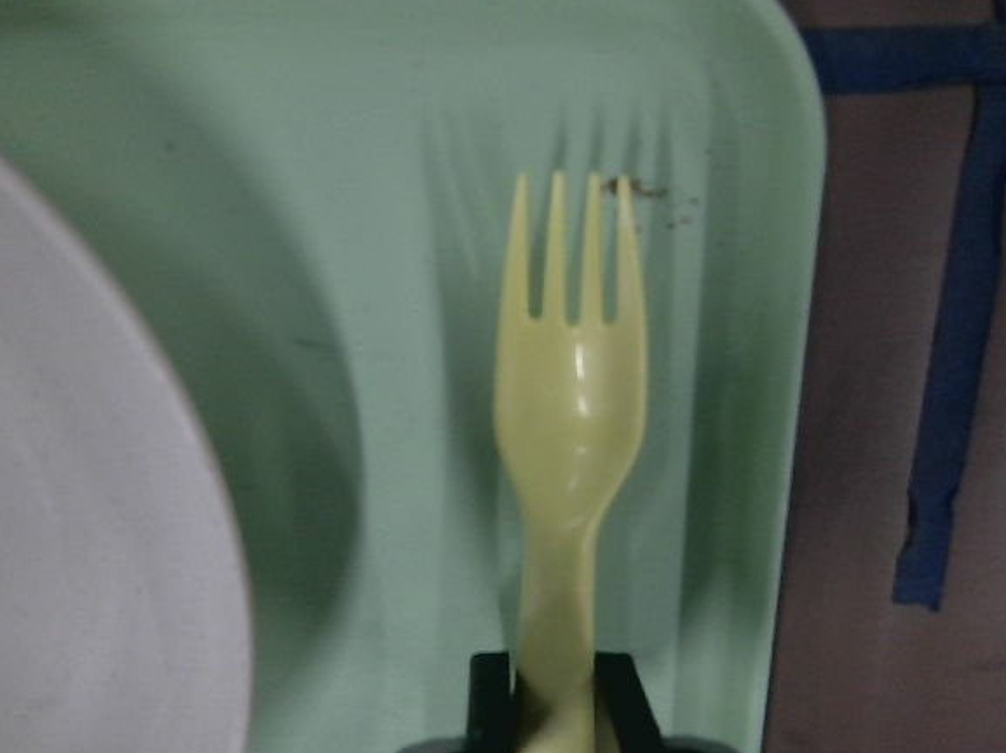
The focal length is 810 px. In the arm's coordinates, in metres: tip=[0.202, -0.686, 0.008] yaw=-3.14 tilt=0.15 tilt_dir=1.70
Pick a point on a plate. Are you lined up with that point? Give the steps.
Plate: at (91, 649)
Spot straight below the gripper: (551, 707)
Error right in the image ≈ -0.090 m
Error up in the image ≈ 0.013 m
Image right, in the arm's axes = (cos(yaw), sin(yaw)) = (cos(-3.14), sin(-3.14)) = (-1.000, -0.002)
Image up, in the arm's axes = (-sin(yaw), cos(yaw)) = (0.002, -1.000)
Move = error right * image right + error up * image up = -0.090 * (-1.000, -0.002) + 0.013 * (0.002, -1.000) = (0.090, -0.013) m
Target = tip + move = (0.202, -0.686) + (0.090, -0.013) = (0.292, -0.699) m
Length of the move = sqrt(0.090^2 + (-0.013)^2) = 0.091 m
Lined up (within 0.02 m)? 0.091 >= 0.02, so no
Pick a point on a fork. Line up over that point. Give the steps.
Fork: at (570, 377)
Spot straight below the gripper: (551, 707)
Error right in the image ≈ 0.003 m
Error up in the image ≈ 0.068 m
Image right, in the arm's axes = (cos(yaw), sin(yaw)) = (cos(-3.14), sin(-3.14)) = (-1.000, -0.002)
Image up, in the arm's axes = (-sin(yaw), cos(yaw)) = (0.002, -1.000)
Move = error right * image right + error up * image up = 0.003 * (-1.000, -0.002) + 0.068 * (0.002, -1.000) = (-0.003, -0.068) m
Target = tip + move = (0.202, -0.686) + (-0.003, -0.068) = (0.199, -0.754) m
Length of the move = sqrt((-0.003)^2 + (-0.068)^2) = 0.068 m
Lined up before moving (within 0.02 m)? 0.068 >= 0.02, so no
